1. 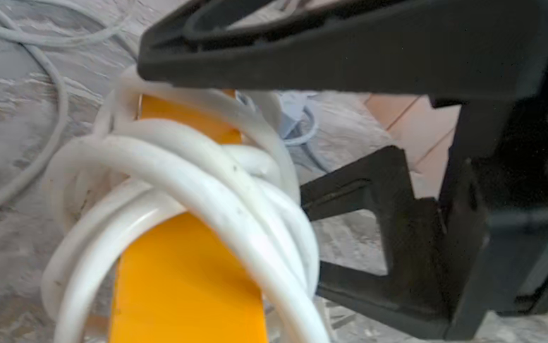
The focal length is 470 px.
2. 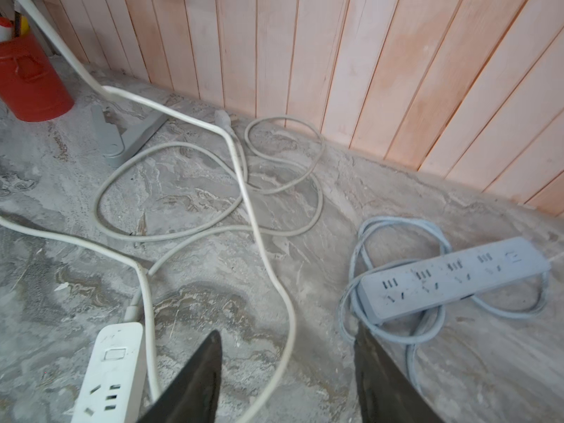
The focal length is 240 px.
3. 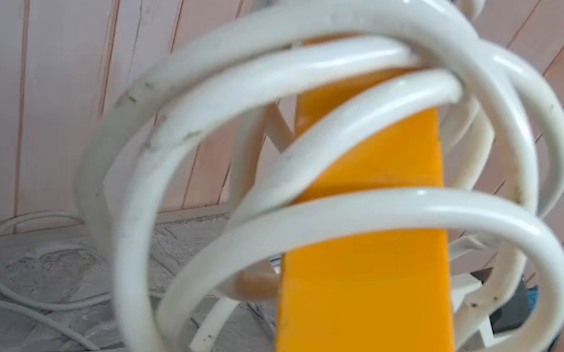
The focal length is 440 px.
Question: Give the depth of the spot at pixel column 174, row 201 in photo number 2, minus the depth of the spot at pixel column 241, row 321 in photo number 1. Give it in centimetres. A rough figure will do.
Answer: 26 cm.

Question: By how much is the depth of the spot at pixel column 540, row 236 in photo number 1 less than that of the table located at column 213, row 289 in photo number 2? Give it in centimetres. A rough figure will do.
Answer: 16 cm.

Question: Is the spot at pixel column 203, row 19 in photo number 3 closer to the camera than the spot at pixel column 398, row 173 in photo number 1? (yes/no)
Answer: No.

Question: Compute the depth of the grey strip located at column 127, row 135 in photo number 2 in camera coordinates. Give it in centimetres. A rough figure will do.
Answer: Approx. 40 cm.

